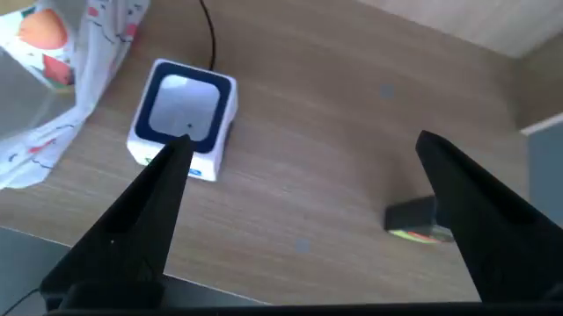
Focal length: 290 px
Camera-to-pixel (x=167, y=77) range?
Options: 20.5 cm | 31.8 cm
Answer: 31.8 cm
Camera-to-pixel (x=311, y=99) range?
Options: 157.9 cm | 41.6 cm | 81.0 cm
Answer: 41.6 cm
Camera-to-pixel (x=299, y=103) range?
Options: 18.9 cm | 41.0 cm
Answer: 41.0 cm
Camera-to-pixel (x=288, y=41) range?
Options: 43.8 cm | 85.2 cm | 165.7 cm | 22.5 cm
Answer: 43.8 cm
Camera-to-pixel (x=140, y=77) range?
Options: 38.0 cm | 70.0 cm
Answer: 38.0 cm
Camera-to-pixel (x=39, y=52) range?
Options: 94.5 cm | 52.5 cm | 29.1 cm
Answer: 29.1 cm
